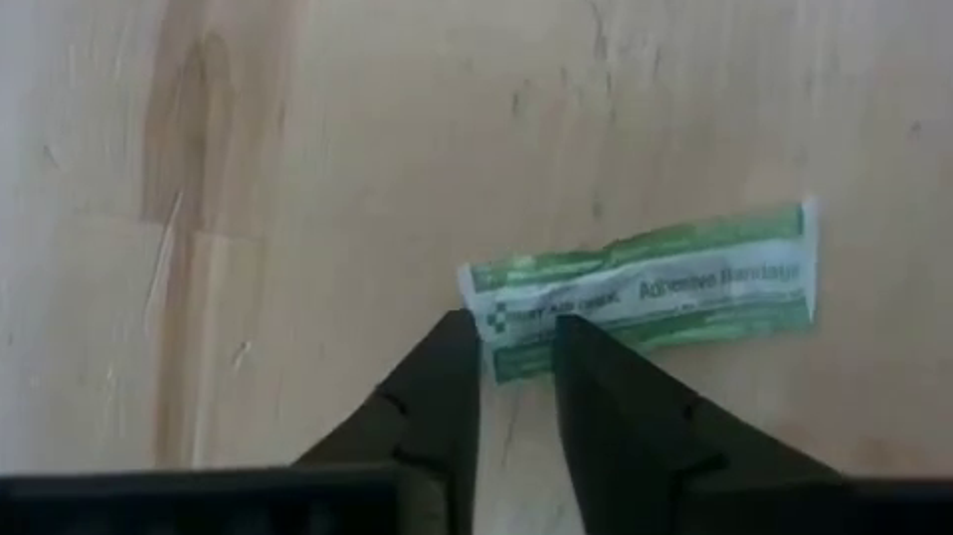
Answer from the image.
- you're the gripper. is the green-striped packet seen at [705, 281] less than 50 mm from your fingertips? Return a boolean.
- True
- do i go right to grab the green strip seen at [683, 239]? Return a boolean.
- True
